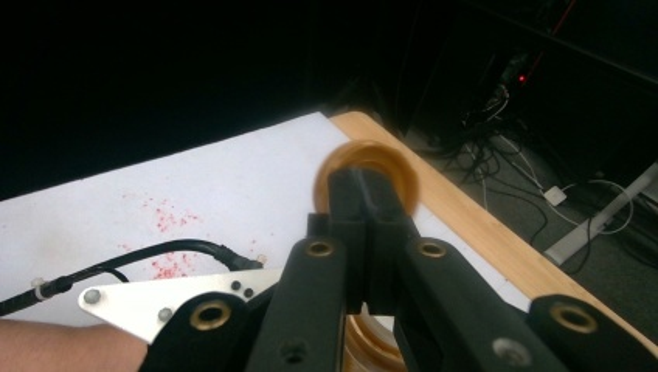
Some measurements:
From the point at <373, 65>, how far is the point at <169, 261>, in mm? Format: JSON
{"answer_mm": 1316}

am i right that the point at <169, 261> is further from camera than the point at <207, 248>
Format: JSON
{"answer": true}

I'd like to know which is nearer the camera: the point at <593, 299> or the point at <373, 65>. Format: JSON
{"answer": "point at <593, 299>"}

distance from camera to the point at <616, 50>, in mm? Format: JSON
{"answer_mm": 1396}

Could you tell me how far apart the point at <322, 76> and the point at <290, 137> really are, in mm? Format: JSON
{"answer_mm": 862}

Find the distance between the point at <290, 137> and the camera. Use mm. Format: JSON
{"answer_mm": 554}

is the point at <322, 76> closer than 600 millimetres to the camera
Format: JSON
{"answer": false}

